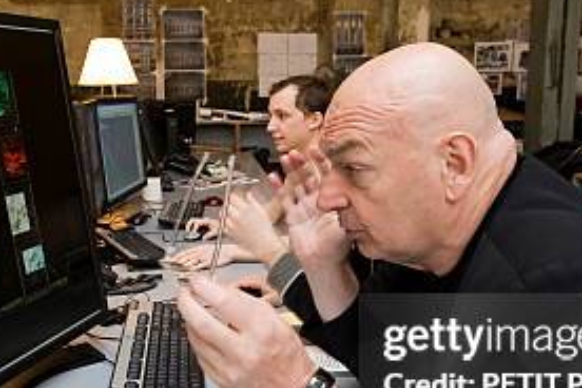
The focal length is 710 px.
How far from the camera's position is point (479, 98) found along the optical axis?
0.87 m

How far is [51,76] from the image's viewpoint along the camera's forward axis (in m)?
1.35

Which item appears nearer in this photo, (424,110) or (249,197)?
(424,110)

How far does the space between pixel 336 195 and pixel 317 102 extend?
219cm

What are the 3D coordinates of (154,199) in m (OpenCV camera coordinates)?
(-0.64, 0.03, 3.28)

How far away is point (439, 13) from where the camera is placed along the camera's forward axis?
7801 millimetres

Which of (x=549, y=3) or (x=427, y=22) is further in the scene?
(x=427, y=22)

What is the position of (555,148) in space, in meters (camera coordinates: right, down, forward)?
(1.22, -0.21, 3.39)

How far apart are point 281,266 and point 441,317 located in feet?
1.56

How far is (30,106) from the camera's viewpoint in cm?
126

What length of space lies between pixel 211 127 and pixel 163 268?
4.53 metres

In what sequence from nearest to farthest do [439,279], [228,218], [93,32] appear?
[439,279] → [228,218] → [93,32]

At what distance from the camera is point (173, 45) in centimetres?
742

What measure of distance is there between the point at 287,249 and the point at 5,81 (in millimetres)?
583

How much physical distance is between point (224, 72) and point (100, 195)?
17.4ft

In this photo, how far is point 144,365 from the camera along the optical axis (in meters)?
1.23

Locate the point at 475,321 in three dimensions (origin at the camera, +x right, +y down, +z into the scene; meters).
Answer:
(0.21, 0.15, 0.83)

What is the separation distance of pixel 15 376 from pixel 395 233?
28.6 inches

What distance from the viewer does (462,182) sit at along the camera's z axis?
0.86 meters

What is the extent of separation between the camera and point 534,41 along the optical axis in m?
3.80

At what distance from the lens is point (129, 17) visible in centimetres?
727

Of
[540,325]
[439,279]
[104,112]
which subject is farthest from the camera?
[104,112]

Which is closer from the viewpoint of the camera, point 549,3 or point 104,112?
point 104,112
